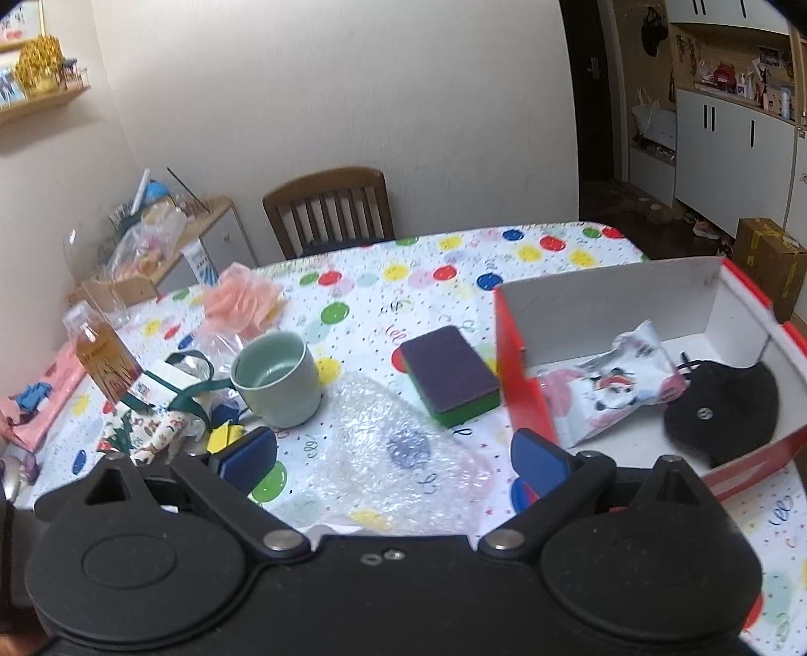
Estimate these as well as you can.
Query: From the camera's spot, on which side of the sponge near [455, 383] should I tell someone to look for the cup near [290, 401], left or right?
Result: left
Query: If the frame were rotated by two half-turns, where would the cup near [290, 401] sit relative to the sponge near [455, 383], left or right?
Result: left
